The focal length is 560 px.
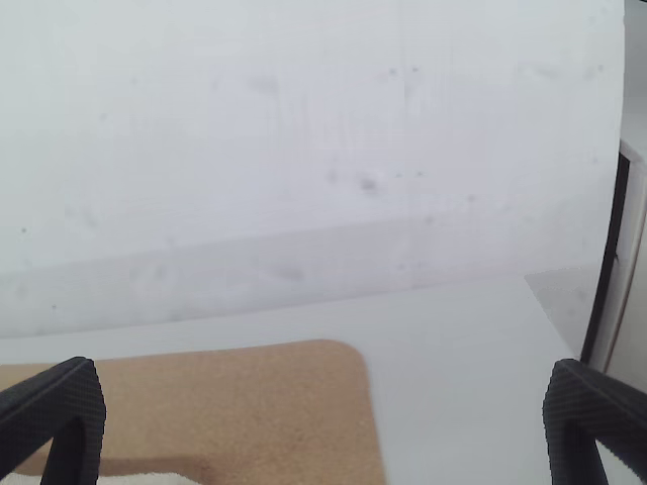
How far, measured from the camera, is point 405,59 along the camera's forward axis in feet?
1.93

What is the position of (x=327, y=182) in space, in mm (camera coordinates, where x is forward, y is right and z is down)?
(659, -4, -86)

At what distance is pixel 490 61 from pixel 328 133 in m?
0.21

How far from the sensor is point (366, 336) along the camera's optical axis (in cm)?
49.3

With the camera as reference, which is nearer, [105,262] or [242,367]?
[242,367]

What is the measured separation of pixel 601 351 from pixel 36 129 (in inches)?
42.50

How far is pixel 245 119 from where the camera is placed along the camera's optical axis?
1.979 ft

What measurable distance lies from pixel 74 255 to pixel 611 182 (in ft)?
2.51

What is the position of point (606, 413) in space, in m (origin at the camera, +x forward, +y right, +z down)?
(0.074, 0.043, 0.025)

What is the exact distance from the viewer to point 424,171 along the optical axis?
669 millimetres

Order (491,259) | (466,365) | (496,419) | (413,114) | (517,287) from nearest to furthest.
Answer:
(496,419) → (466,365) → (517,287) → (413,114) → (491,259)

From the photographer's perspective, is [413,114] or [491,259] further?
[491,259]

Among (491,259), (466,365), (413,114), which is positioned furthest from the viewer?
(491,259)

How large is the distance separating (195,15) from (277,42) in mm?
96

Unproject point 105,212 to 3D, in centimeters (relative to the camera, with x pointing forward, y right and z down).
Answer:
(63.7, -27.8, -5.2)

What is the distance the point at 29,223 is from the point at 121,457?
0.39 m

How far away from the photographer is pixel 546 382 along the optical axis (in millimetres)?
416

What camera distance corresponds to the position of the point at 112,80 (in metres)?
0.55

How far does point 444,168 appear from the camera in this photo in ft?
2.20

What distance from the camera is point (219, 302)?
0.73 metres

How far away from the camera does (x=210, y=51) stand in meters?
0.56

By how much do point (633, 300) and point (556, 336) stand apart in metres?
0.56

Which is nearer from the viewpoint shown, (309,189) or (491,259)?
(309,189)
